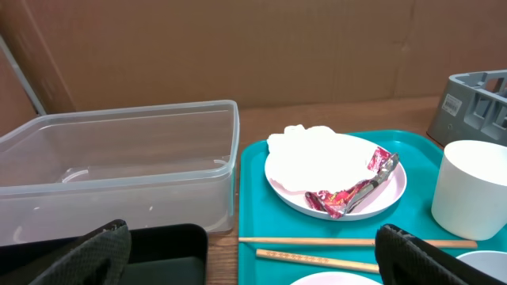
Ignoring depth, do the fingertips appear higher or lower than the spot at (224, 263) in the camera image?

Higher

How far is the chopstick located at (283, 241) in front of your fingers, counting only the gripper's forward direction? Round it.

13 centimeters

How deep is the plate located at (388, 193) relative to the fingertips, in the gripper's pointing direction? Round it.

20 centimeters

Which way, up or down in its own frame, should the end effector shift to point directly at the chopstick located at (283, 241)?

Down

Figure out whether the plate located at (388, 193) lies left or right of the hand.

Right

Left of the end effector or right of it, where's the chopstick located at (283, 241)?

Right

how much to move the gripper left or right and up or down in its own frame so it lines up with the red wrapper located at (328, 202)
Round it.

9 centimeters right, 12 centimeters down

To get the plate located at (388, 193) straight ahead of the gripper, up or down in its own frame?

Down

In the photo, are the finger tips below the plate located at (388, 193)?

Yes

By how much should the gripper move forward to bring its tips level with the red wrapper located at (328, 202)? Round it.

17 centimeters

